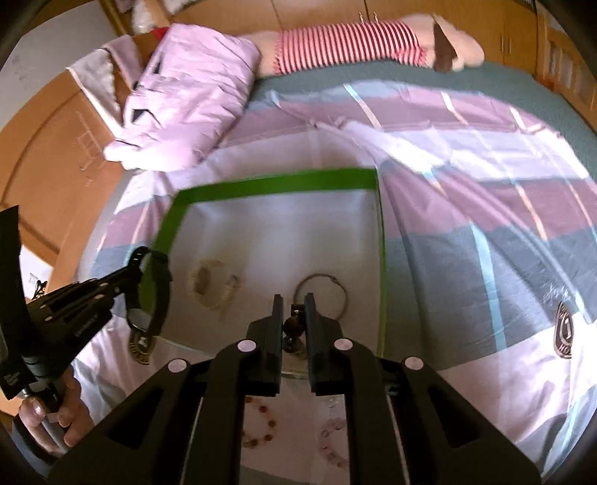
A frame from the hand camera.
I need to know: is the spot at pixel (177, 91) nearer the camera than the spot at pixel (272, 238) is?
no

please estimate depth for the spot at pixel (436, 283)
The image puts the spot at pixel (436, 283) at a depth of 21.5 cm.

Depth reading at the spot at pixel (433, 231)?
The spot at pixel (433, 231) lies at roughly 24.5 cm from the camera.

